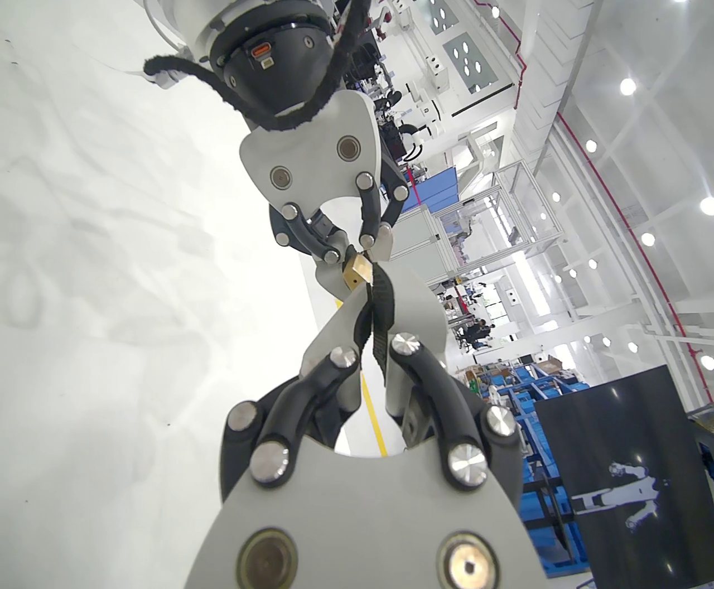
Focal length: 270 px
In this image, the depth of the point at 438,64 is roughly 6339 mm.
Along the camera's viewing axis, the lock @ 357,273 is 155 mm out.
The distance from the camera to the point at 626,435 is 1512 mm.
From the viewpoint of this photo, the point at 204,210 is 311 mm away.
In this image, the depth of the point at 552,415 is roughly 1700 mm.
Looking through the camera, the point at 148,500 is about 162 mm away.
In this image, the depth of the point at 215,67 is roughly 125 mm.
